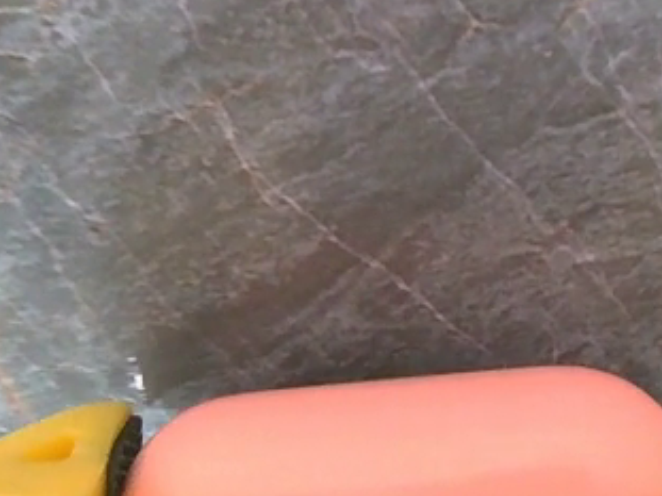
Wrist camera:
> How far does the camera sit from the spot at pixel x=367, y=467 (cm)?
Close to 7.7 centimetres.
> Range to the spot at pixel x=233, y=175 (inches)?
That's 3.5 inches.
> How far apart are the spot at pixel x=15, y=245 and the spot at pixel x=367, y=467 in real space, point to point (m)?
roughly 0.049 metres
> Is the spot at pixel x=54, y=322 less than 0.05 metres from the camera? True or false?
False
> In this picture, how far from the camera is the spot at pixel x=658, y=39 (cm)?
About 7.6 centimetres from the camera.
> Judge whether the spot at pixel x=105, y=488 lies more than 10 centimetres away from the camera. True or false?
False
